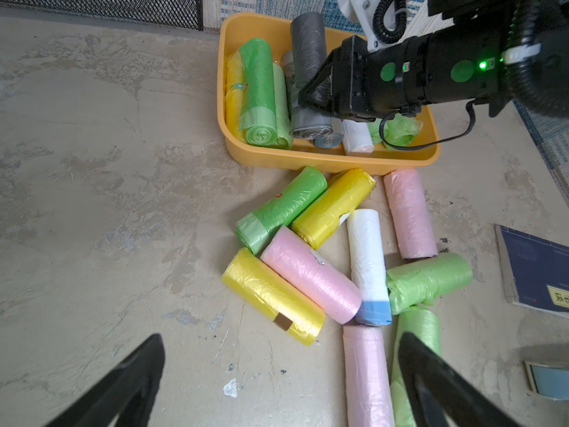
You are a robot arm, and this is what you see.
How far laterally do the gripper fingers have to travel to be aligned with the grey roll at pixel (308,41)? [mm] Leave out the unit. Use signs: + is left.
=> -37
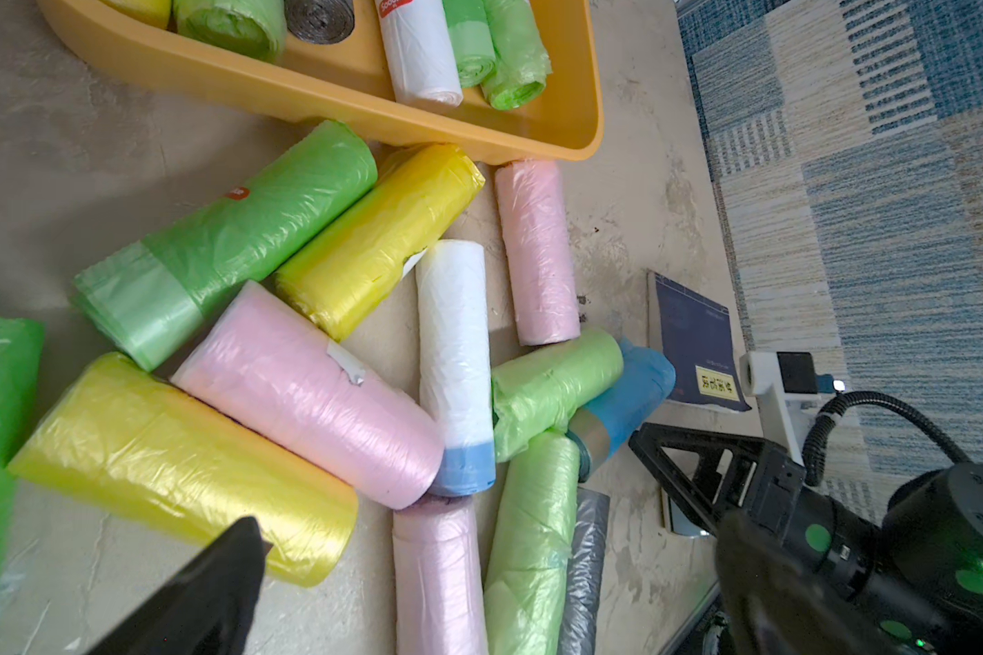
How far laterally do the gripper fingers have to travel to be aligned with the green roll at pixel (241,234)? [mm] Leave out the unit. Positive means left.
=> 114
